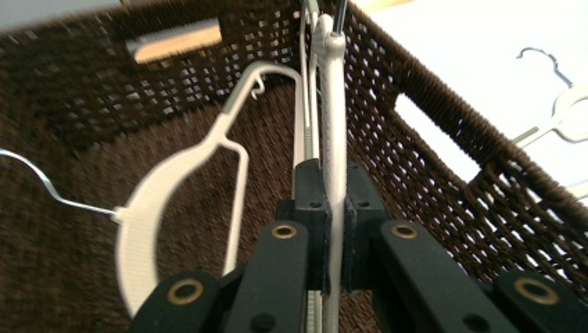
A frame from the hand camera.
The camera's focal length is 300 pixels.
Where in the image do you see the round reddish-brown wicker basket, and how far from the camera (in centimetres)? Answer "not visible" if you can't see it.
not visible
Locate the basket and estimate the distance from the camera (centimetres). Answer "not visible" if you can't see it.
[445, 90], 19 centimeters
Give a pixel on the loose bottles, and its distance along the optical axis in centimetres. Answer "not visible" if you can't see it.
not visible
